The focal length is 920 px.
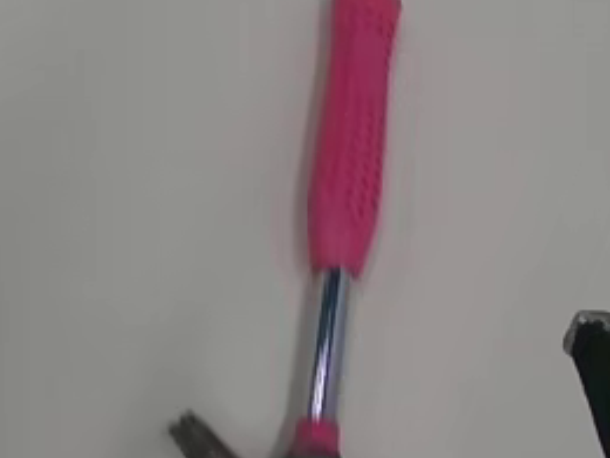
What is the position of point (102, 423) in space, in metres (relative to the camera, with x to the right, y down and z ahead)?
(-0.050, 0.048, 0.218)

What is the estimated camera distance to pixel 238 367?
0.236 meters

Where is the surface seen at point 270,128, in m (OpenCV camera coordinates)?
(-0.010, -0.029, 0.268)

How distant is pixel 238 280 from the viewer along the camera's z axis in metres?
0.246

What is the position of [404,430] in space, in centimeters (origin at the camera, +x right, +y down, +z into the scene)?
(2.6, 5.4, 24.5)

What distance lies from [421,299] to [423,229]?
0.072 ft

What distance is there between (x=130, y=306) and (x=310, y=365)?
0.050m

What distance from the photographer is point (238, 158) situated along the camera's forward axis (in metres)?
0.260

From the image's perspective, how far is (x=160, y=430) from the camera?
8.77 inches

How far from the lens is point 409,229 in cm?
27.1

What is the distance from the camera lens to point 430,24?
0.304m

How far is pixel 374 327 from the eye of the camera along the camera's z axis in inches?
10.02

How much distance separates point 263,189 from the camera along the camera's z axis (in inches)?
10.21

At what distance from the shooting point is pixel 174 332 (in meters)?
0.234
